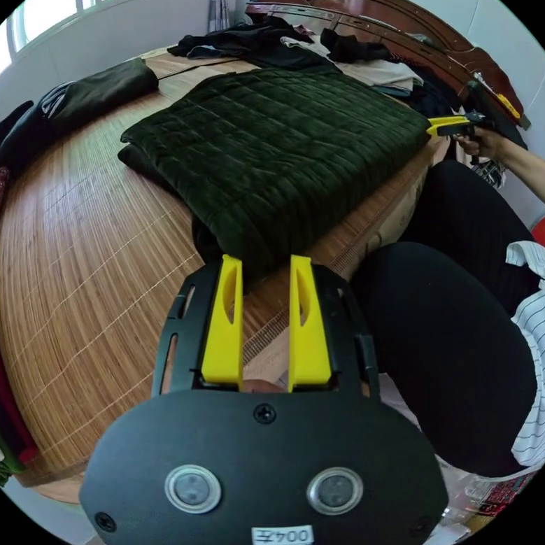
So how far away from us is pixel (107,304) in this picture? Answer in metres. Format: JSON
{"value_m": 0.192}

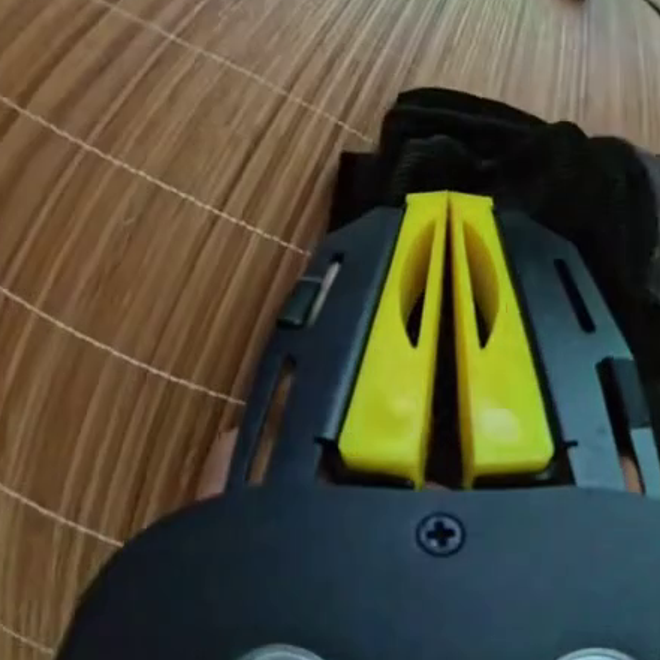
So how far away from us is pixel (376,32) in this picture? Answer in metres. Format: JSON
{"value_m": 0.229}

